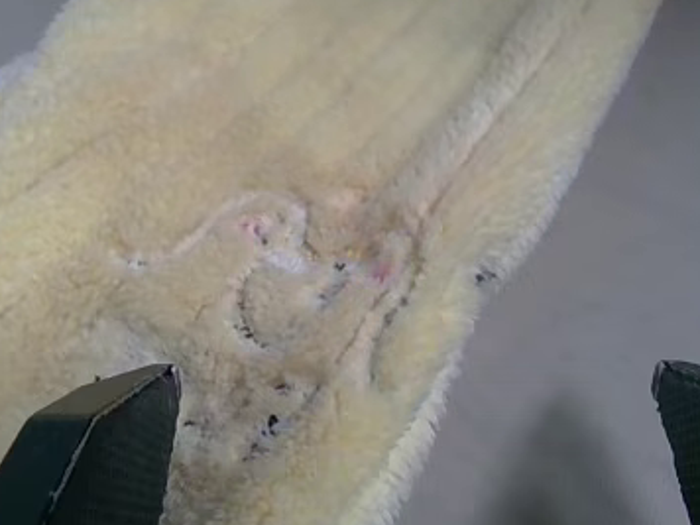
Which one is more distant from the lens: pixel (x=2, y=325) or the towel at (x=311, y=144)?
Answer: towel at (x=311, y=144)
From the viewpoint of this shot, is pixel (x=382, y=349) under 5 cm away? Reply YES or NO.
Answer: NO.
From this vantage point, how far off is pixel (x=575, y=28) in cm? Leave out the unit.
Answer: 17.1
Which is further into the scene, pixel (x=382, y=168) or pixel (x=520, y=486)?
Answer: pixel (x=382, y=168)
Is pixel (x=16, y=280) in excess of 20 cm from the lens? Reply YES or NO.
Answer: NO.
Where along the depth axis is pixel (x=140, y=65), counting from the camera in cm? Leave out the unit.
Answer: 15.8
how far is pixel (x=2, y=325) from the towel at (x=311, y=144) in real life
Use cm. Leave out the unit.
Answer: 6.3
